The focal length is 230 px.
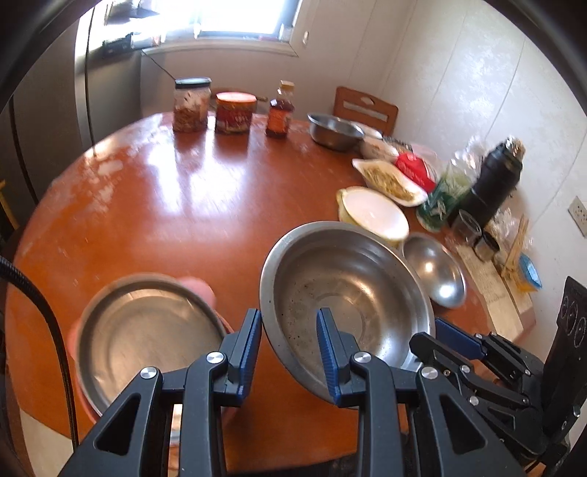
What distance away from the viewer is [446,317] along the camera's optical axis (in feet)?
0.91

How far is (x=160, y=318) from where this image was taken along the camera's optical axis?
165mm

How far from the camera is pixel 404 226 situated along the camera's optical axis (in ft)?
1.03

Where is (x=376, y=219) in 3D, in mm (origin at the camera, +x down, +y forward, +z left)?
(-61, 356, -143)

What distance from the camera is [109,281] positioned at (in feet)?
0.65

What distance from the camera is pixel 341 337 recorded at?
0.311ft

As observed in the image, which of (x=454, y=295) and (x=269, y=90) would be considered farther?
(x=269, y=90)

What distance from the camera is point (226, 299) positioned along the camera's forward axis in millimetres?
229

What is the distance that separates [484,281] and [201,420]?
55.8 cm

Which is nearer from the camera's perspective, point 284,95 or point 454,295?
point 454,295

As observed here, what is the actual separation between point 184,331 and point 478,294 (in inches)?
19.58

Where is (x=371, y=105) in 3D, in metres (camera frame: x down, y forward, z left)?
(-0.889, 1.053, -0.472)

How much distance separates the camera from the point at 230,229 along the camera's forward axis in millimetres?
291

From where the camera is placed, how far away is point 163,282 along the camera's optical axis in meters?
0.17

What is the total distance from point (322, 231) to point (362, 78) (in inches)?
59.68

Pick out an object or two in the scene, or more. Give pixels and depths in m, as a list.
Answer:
- yellow bowl (374, 213): 0.356 m
- large steel bowl (349, 290): 0.191 m
- small steel bowl (437, 268): 0.280 m
- shallow steel plate (147, 330): 0.157 m

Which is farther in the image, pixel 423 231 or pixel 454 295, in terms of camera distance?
pixel 423 231

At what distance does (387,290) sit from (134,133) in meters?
0.68
